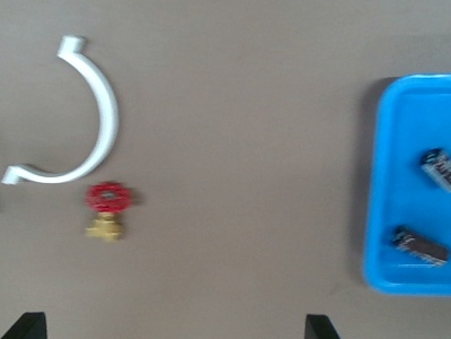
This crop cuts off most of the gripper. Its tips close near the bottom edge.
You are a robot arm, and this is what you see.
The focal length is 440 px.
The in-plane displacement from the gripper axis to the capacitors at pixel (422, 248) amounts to 27.0 cm to the right and 5.9 cm down.
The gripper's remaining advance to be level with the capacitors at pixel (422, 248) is 34.9 cm.
